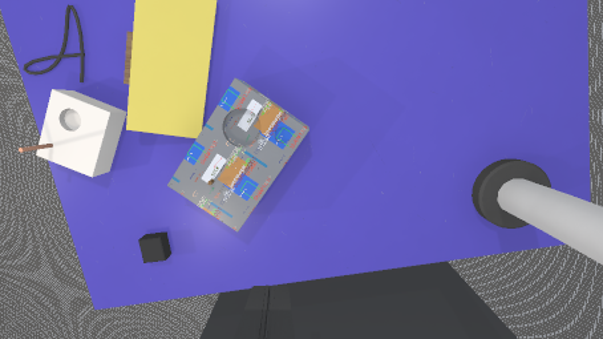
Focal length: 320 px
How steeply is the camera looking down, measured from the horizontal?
approx. 79 degrees
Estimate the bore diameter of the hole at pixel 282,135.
approx. 1.9 cm
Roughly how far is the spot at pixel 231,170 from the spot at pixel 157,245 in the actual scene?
approx. 16.6 cm
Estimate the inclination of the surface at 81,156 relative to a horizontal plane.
approx. 0 degrees
